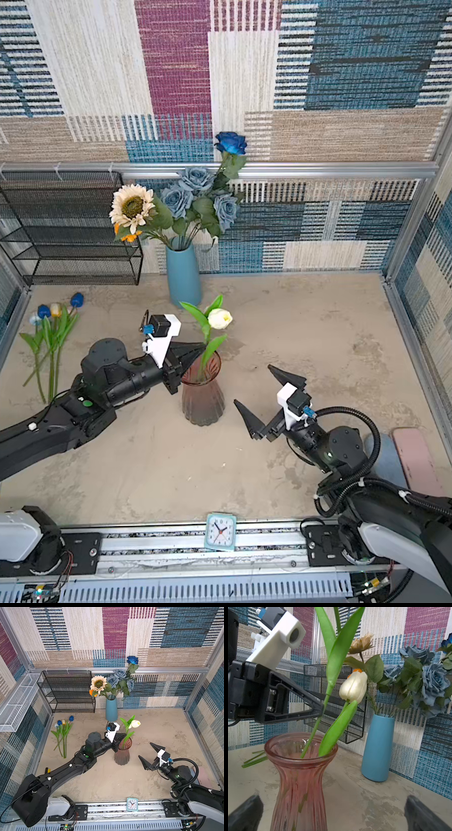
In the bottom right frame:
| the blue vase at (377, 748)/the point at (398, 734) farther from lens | the point at (398, 734) |
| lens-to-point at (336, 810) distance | 38 cm |
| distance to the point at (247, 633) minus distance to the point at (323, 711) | 44 cm |
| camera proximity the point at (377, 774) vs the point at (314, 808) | the point at (314, 808) |
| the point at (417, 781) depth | 59 cm |
